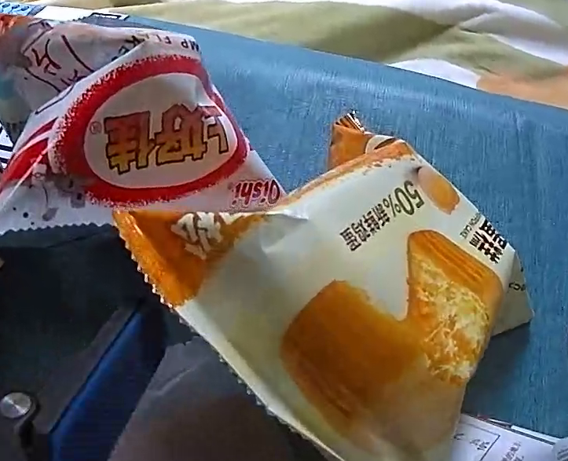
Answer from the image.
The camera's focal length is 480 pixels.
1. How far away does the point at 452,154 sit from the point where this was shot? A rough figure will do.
About 204 mm.
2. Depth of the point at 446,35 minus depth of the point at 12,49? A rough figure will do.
by 317 mm
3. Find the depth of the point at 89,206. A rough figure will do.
The point at 89,206 sits about 117 mm away.
